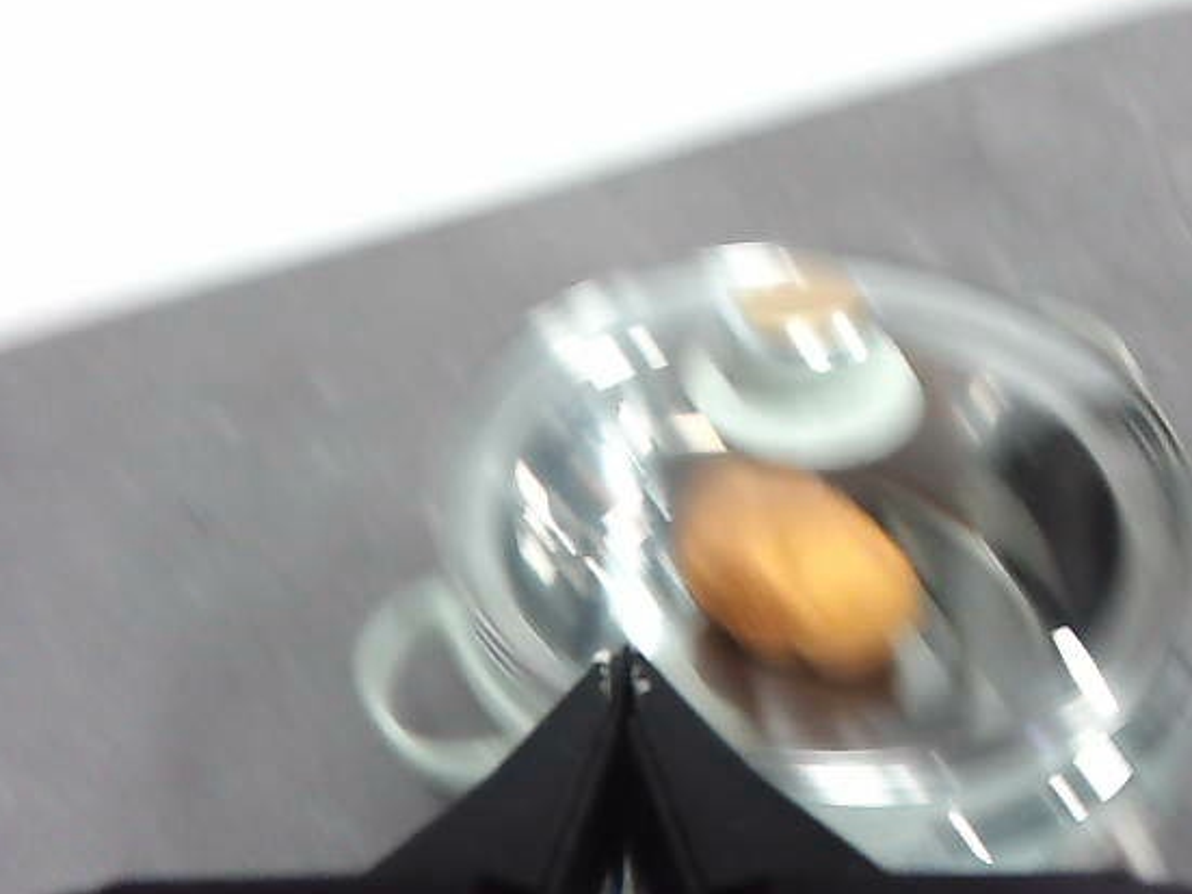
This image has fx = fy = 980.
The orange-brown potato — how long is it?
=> 96 millimeters
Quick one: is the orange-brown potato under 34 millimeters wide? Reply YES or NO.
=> NO
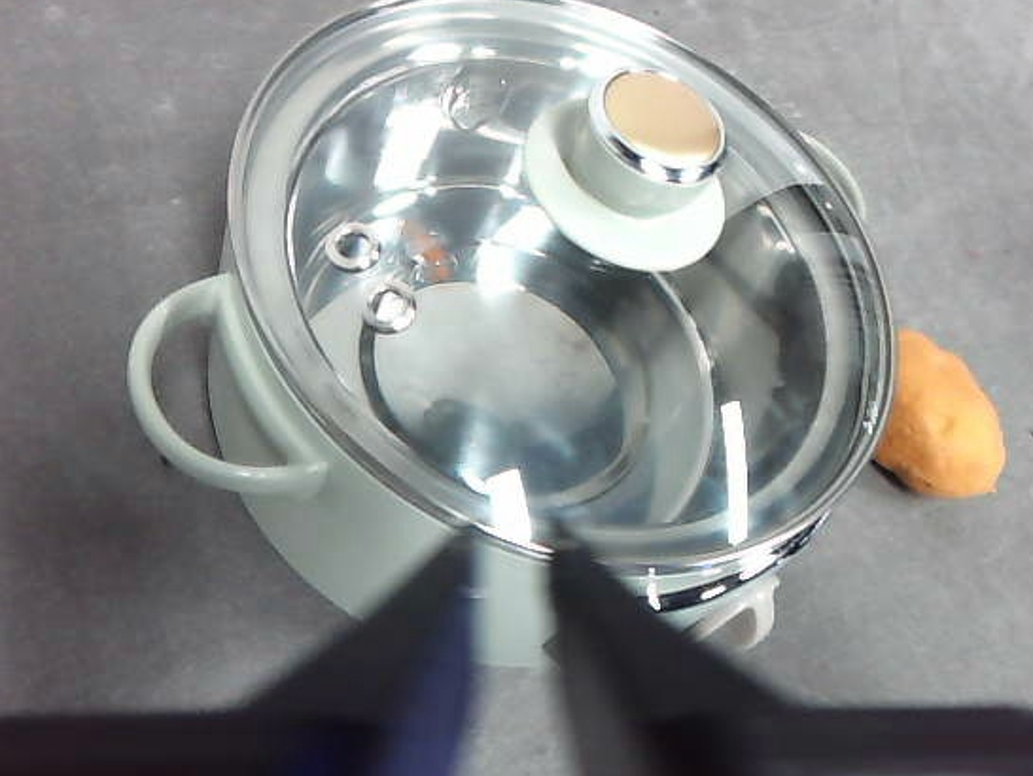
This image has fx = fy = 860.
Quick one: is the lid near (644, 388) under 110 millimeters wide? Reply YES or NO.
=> NO
